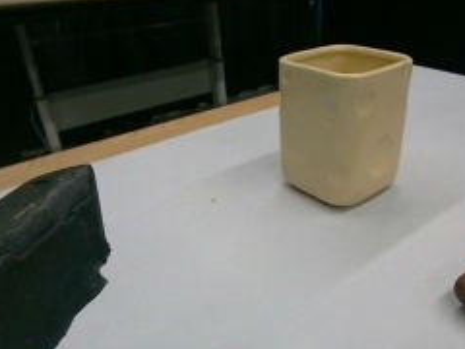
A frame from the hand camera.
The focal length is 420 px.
Is the cream square cup at <341, 82> narrow enough for a 20 centimetres grip? Return JSON.
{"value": true}

Would the cream square cup at <341, 82> need to be nudged right or left to be horizontally centred in the image? Return JSON.
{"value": "left"}

